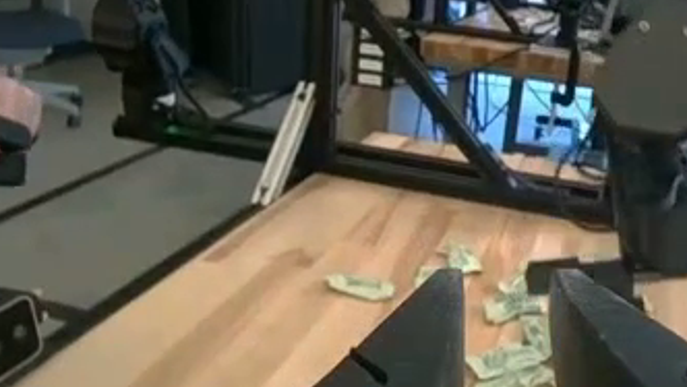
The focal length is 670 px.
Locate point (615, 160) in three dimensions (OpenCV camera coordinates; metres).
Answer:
(0.157, -0.019, 0.369)

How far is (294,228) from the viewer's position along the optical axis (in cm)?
67.2

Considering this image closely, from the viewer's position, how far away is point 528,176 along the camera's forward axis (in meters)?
0.771

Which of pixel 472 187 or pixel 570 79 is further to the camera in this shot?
pixel 570 79

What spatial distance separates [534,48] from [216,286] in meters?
1.352

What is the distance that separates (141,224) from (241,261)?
2.059 meters

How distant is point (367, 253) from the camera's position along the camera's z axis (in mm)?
626

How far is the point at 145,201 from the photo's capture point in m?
2.791

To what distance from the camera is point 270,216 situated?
0.702 m

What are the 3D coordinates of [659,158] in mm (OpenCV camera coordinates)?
(174, -20, 349)

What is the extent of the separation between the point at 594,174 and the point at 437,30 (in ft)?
3.932

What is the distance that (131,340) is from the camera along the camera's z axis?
497 millimetres

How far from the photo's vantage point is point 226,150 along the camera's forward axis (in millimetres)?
872

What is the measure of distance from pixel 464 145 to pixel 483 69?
3.464ft

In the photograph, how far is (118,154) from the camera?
328.2 cm

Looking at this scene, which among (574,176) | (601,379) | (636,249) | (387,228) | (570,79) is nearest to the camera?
(601,379)

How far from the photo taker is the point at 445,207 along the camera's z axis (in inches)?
28.72

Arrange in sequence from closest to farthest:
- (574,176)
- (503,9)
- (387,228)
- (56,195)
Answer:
1. (387,228)
2. (574,176)
3. (503,9)
4. (56,195)

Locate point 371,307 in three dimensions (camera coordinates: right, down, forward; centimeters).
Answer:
(2.4, 9.0, 54.1)

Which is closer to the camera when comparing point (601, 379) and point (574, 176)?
point (601, 379)

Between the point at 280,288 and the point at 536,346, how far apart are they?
0.694ft

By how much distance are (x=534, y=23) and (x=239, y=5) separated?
150.4cm

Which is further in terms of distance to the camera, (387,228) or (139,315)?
(387,228)
